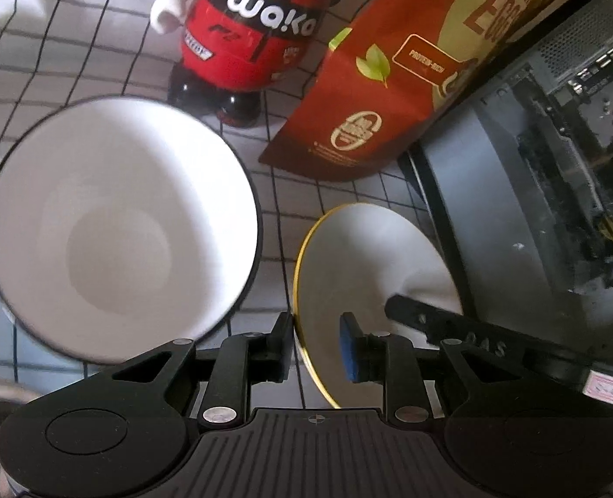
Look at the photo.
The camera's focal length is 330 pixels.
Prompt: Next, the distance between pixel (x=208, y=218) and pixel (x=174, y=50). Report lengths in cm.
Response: 20.1

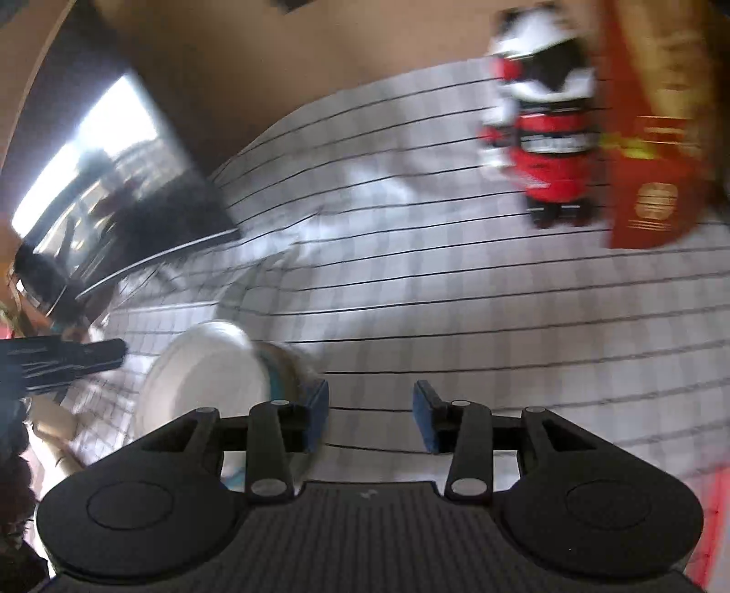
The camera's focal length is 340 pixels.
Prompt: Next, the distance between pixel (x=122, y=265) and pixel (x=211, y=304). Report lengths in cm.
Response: 32.7

